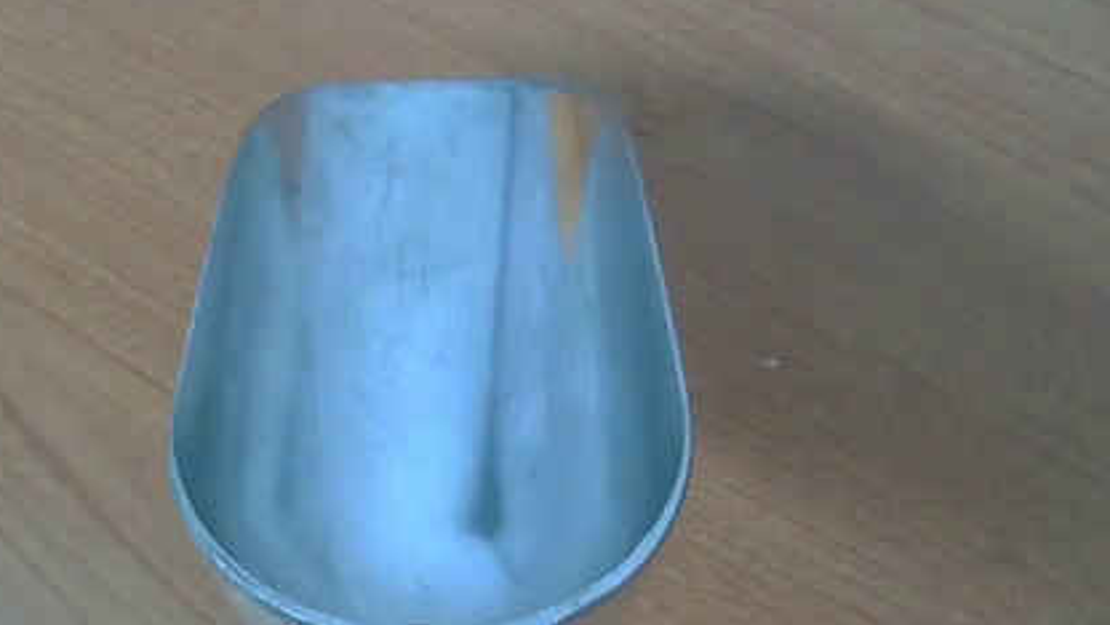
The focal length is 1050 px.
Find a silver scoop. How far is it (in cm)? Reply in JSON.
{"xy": [430, 372], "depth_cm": 13.8}
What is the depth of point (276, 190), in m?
0.151
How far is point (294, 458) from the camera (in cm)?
13.1
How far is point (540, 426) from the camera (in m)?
0.134
